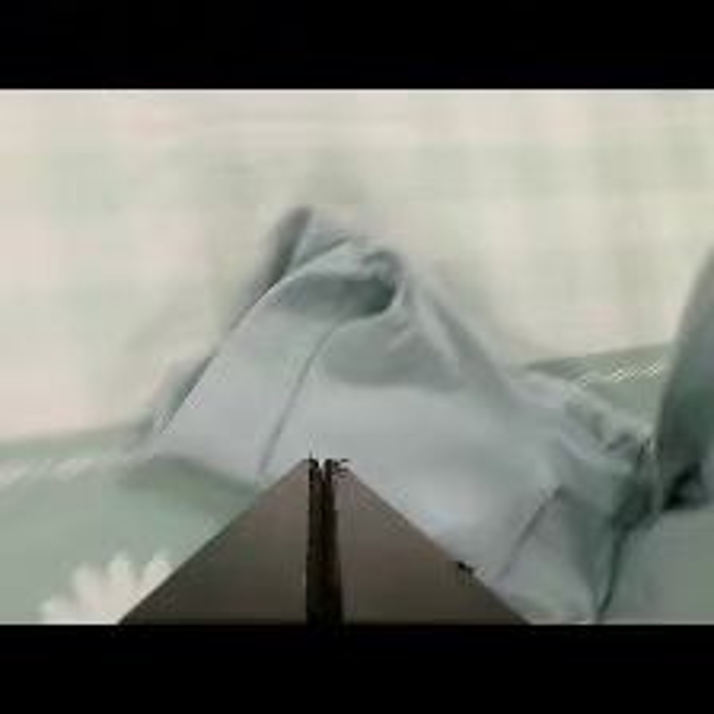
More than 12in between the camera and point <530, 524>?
yes
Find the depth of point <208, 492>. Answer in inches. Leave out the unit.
16.5
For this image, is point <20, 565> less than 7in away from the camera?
no
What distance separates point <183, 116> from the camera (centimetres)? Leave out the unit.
43.8
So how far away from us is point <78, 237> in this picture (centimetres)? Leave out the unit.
40.7
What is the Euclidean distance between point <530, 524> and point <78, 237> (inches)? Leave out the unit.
12.8
